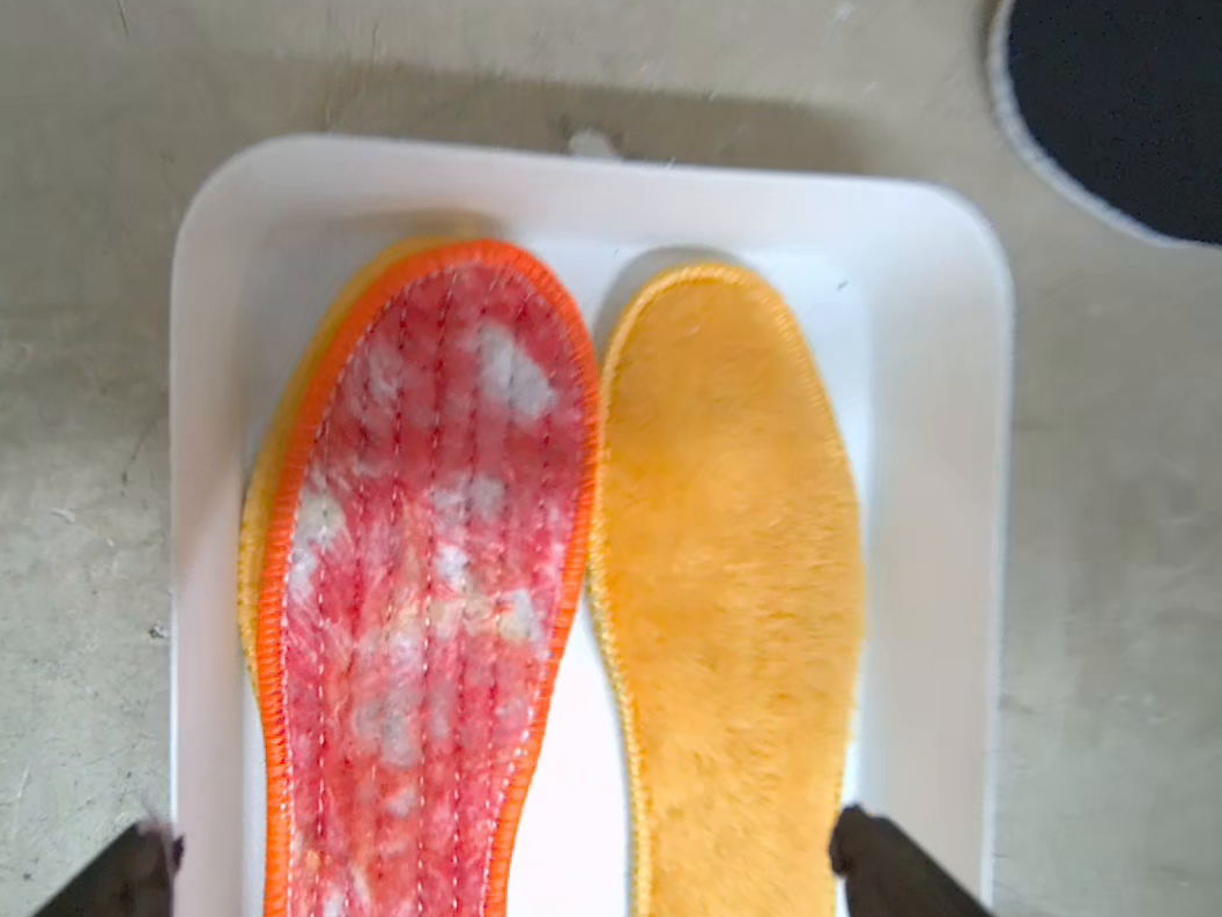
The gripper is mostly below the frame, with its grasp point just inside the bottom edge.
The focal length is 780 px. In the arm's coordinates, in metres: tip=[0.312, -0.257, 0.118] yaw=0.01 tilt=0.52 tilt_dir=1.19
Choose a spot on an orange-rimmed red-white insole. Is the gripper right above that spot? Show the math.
Orange-rimmed red-white insole: at (426, 588)
Going straight down, the gripper lands at: (444, 668)
Error right in the image ≈ -0.004 m
Error up in the image ≈ 0.018 m
Image right, in the arm's axes = (cos(yaw), sin(yaw)) = (cos(0.01), sin(0.01)) = (1.000, 0.010)
Image up, in the arm's axes = (-sin(yaw), cos(yaw)) = (-0.010, 1.000)
Move = error right × image right + error up × image up = -0.004 × (1.000, 0.010) + 0.018 × (-0.010, 1.000) = (-0.004, 0.018) m
New position = tip + move = (0.312, -0.257) + (-0.004, 0.018) = (0.308, -0.239) m
Length of the move = √((-0.004)² + 0.018²) = 0.018 m
Lined up (within 0.02 m)? 0.018 < 0.02, so yes
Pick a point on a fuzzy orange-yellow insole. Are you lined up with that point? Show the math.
Fuzzy orange-yellow insole: at (727, 588)
Going straight down, the gripper lands at: (444, 668)
Error right in the image ≈ 0.075 m
Error up in the image ≈ 0.012 m
Image right, in the arm's axes = (cos(yaw), sin(yaw)) = (cos(0.01), sin(0.01)) = (1.000, 0.010)
Image up, in the arm's axes = (-sin(yaw), cos(yaw)) = (-0.010, 1.000)
Move = error right × image right + error up × image up = 0.075 × (1.000, 0.010) + 0.012 × (-0.010, 1.000) = (0.075, 0.013) m
New position = tip + move = (0.312, -0.257) + (0.075, 0.013) = (0.387, -0.244) m
Length of the move = √(0.075² + 0.013²) = 0.076 m
Lined up (within 0.02 m)? 0.076 ≥ 0.02, so no
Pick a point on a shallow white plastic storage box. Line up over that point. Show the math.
Shallow white plastic storage box: at (937, 266)
Going straight down, the gripper lands at: (444, 668)
Error right in the image ≈ 0.122 m
Error up in the image ≈ 0.089 m
Image right, in the arm's axes = (cos(yaw), sin(yaw)) = (cos(0.01), sin(0.01)) = (1.000, 0.010)
Image up, in the arm's axes = (-sin(yaw), cos(yaw)) = (-0.010, 1.000)
Move = error right × image right + error up × image up = 0.122 × (1.000, 0.010) + 0.089 × (-0.010, 1.000) = (0.121, 0.090) m
New position = tip + move = (0.312, -0.257) + (0.121, 0.090) = (0.433, -0.167) m
Length of the move = √(0.121² + 0.090²) = 0.151 m
Lined up already (within 0.02 m)? 0.151 ≥ 0.02, so no
